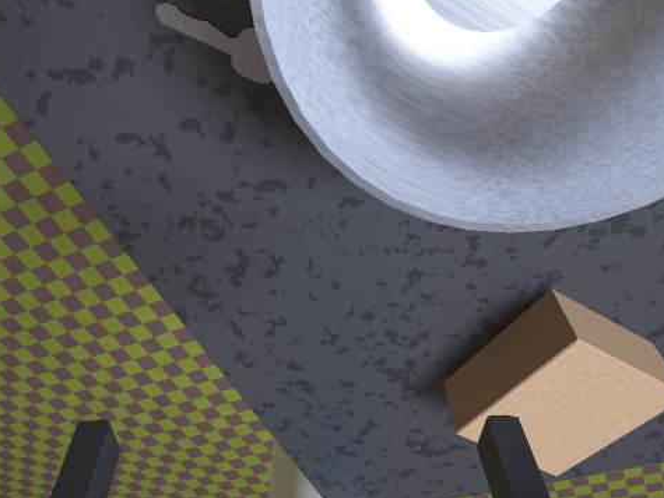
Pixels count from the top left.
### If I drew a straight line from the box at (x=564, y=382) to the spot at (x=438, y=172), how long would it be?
I get 5 inches.

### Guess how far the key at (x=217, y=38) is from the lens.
The depth is 8 inches.

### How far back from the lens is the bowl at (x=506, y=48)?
About 8 inches.

